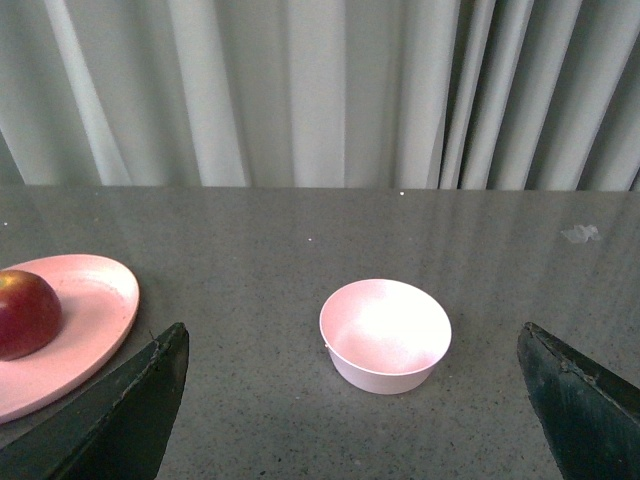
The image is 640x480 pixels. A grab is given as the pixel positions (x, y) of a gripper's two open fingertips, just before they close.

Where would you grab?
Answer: [[407, 345], [464, 346]]

